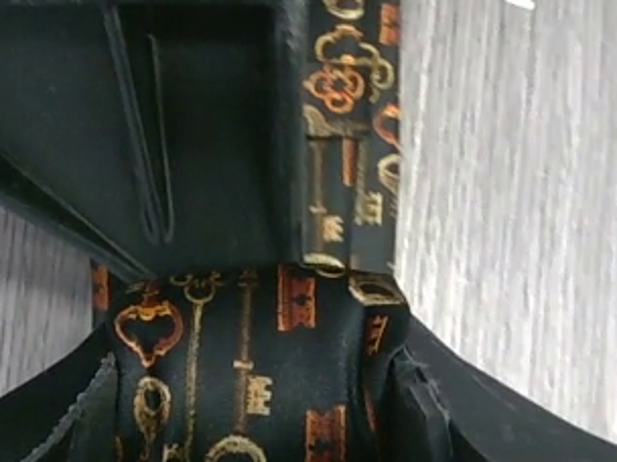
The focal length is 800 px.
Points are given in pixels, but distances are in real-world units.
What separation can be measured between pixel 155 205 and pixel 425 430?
0.183ft

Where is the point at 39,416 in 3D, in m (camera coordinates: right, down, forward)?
(-0.030, 0.021, 0.088)

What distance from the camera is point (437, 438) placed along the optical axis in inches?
3.37

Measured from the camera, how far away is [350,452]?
0.112 meters

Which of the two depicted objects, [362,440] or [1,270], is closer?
[362,440]

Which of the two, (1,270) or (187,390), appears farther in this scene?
(1,270)

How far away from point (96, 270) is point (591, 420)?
107mm

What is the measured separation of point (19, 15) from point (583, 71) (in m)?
0.122

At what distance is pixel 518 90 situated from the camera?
0.568ft

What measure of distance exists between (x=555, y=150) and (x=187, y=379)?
0.100 m

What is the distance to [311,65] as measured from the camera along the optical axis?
0.120 m

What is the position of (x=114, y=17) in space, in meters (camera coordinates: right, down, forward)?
(-0.025, -0.028, 0.101)

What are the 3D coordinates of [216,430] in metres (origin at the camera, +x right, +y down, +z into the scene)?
(-0.013, 0.028, 0.110)

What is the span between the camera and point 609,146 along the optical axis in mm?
176

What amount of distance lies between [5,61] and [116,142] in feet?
0.063

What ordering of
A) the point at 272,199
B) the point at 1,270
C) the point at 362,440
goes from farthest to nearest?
the point at 1,270 > the point at 272,199 > the point at 362,440

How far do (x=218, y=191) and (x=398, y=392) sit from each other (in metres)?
0.043

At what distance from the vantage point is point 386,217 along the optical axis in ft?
0.406

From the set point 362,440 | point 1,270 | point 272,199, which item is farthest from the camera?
point 1,270

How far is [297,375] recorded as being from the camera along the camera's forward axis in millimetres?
114

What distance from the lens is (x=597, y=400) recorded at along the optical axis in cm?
17.1

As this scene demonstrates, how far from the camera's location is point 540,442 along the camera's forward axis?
81 mm
